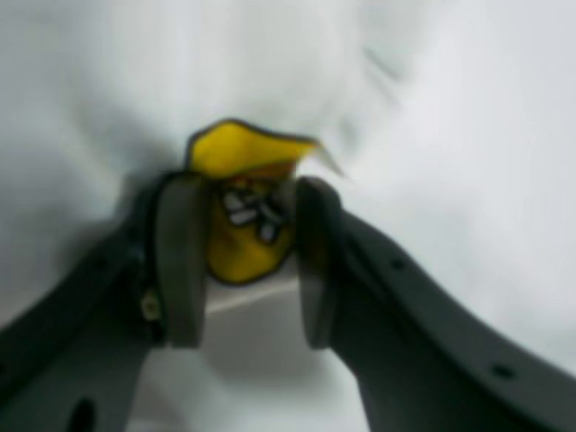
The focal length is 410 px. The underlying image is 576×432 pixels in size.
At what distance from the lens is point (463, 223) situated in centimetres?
11.4

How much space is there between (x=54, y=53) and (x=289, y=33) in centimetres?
6.7

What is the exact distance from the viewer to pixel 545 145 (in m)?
0.12

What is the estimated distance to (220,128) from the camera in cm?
10.6

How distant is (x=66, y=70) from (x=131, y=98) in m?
0.02

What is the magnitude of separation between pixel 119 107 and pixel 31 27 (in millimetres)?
42

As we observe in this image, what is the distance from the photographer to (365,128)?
0.12m

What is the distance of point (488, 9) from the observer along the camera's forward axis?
11.6 cm

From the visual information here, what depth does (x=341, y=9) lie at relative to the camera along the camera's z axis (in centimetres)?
11.8

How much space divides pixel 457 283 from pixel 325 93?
63mm

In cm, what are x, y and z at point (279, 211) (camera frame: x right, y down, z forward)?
(-0.3, -0.1, 10.5)

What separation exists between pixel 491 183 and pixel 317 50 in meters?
0.06

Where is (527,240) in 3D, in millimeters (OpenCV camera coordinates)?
(62, 7, 113)

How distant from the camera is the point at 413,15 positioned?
11.8 centimetres

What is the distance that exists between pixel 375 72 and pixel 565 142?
53 mm

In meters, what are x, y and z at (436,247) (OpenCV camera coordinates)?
(0.040, 0.009, 0.114)

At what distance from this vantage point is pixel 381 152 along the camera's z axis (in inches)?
4.62

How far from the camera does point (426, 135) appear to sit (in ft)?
0.38
